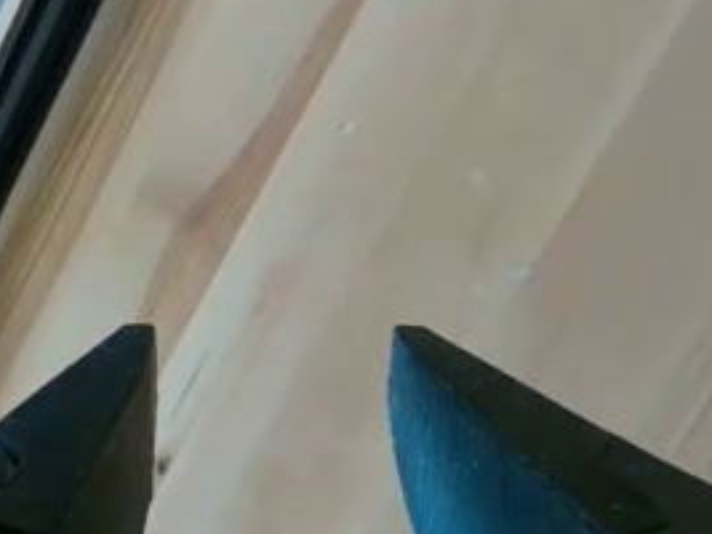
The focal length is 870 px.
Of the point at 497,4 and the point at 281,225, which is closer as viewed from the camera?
the point at 497,4

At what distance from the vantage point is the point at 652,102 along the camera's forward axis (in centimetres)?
26.1

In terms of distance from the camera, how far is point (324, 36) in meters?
0.290

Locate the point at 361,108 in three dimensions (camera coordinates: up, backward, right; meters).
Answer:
(0.052, -0.286, 0.001)

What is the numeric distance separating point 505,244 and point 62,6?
0.181 meters

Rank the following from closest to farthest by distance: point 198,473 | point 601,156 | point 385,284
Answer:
1. point 601,156
2. point 385,284
3. point 198,473

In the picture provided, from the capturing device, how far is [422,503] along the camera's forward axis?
0.097m

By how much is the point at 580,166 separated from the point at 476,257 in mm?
40

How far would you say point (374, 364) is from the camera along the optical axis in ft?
0.938

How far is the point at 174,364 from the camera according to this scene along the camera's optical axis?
0.308 m

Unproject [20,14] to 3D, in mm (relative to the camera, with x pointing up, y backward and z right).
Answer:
(96, -308, -127)

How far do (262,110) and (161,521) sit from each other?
5.96 inches

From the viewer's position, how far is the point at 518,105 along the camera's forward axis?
0.271 m

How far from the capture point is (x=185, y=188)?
306mm

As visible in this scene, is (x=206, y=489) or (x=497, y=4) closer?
(x=497, y=4)

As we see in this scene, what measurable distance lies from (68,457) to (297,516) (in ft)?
0.774

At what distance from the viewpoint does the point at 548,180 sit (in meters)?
0.269
